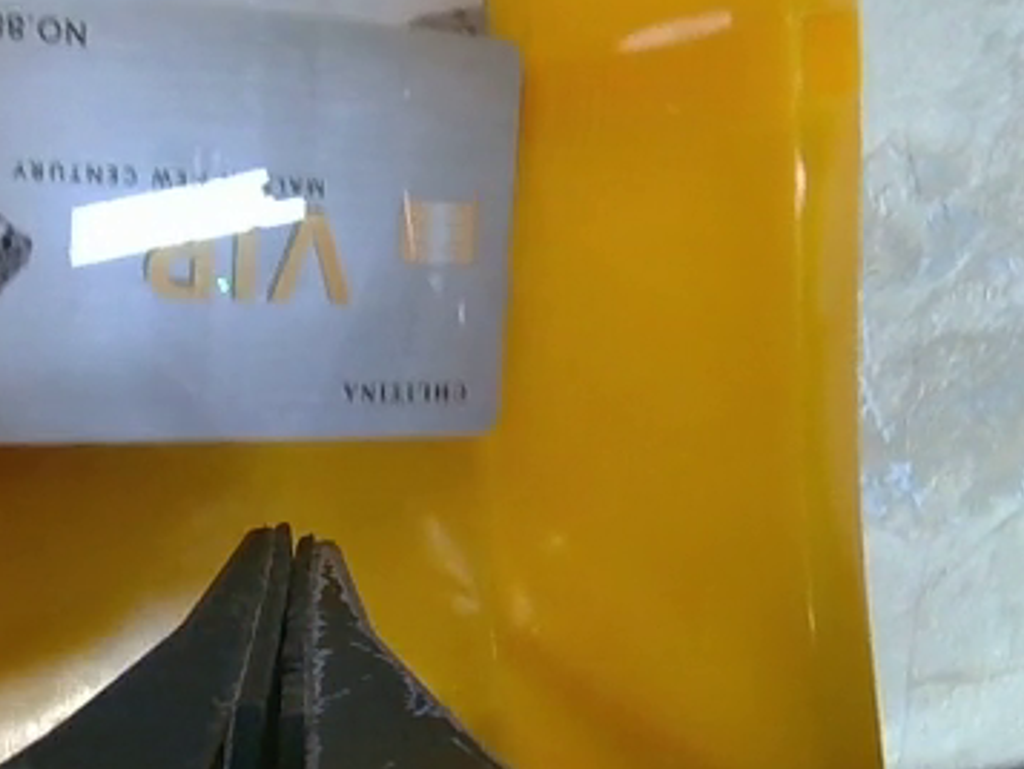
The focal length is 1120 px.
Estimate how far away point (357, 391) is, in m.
0.157
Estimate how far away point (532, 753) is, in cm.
18.9
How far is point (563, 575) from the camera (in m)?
0.174
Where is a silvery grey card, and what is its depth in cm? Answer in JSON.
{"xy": [127, 219], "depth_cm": 14.5}
